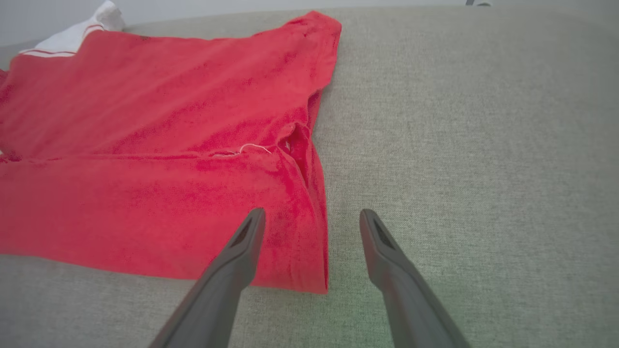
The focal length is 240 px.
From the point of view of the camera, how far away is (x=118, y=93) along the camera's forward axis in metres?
0.213

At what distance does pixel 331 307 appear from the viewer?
5.33 inches

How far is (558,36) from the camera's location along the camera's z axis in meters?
0.237

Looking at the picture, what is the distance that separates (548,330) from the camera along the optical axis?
12.1cm

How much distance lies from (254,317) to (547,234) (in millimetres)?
183

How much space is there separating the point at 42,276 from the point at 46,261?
0.035ft

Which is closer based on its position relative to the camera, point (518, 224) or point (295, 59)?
point (518, 224)

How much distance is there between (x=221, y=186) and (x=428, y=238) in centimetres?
13.5

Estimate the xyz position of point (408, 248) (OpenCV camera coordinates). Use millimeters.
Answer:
(61, 45, 144)

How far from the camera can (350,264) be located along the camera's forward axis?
0.470 ft

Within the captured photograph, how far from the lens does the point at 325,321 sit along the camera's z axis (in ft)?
0.437

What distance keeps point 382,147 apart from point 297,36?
130 millimetres

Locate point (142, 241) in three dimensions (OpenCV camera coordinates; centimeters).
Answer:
(-10.5, 4.3, 15.0)

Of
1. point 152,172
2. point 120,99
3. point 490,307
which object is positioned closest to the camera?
point 490,307

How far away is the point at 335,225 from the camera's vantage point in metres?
0.152

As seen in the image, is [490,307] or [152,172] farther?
[152,172]

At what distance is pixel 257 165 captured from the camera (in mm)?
161

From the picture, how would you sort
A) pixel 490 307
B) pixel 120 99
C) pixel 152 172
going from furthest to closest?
pixel 120 99 → pixel 152 172 → pixel 490 307

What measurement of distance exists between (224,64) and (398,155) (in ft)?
0.570

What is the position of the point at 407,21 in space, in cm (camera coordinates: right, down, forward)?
(10.8, -16.7, 25.7)

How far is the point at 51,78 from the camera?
0.818 feet

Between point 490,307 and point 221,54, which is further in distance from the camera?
point 221,54

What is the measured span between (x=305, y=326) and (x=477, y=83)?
22.9 centimetres
